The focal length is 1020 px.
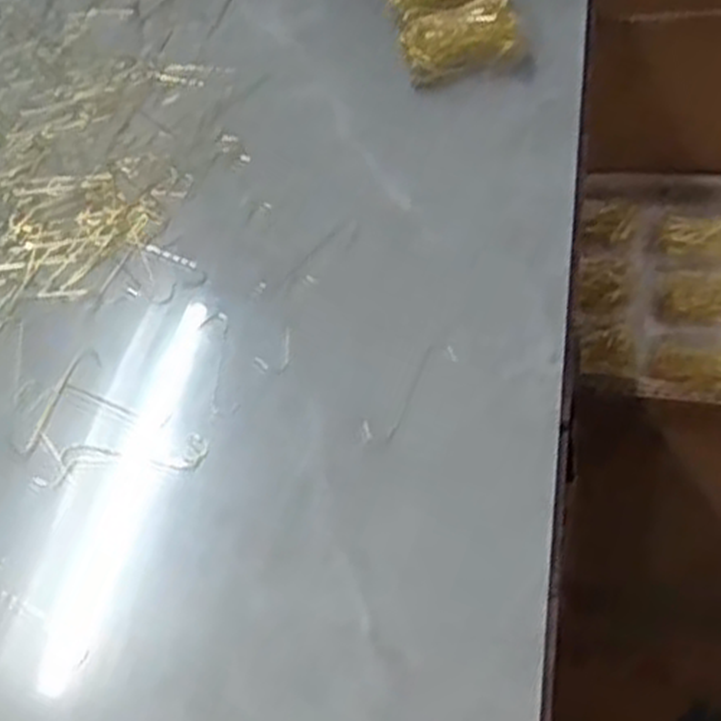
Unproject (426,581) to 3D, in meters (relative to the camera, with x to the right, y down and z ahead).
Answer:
(0.026, 0.088, 0.410)

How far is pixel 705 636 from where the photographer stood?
2.523 feet

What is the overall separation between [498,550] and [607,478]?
0.24 meters

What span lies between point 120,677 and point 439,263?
258 mm

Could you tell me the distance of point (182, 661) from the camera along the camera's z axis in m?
0.39

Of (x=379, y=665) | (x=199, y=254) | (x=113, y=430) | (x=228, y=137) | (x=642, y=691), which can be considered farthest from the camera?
(x=642, y=691)

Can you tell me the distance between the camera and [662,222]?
2.748ft

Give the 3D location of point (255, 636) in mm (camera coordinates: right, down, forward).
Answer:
(-41, 108, 401)

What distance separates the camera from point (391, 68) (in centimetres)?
64.0

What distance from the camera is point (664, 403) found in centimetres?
55.8

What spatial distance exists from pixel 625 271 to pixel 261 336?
0.40 m

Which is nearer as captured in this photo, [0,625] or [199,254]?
[0,625]

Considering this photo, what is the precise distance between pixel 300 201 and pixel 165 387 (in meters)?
0.15

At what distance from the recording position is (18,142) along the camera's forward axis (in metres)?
0.63

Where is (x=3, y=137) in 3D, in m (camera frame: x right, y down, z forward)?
(-0.225, -0.141, 0.637)

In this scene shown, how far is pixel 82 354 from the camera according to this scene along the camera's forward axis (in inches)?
19.85

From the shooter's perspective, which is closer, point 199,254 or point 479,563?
point 479,563

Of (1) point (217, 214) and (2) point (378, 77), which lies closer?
(1) point (217, 214)

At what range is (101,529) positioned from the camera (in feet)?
1.42

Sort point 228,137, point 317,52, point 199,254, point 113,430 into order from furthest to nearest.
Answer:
1. point 317,52
2. point 228,137
3. point 199,254
4. point 113,430

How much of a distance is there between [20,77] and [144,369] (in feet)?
0.98

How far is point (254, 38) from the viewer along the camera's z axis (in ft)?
2.35

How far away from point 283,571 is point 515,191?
252mm
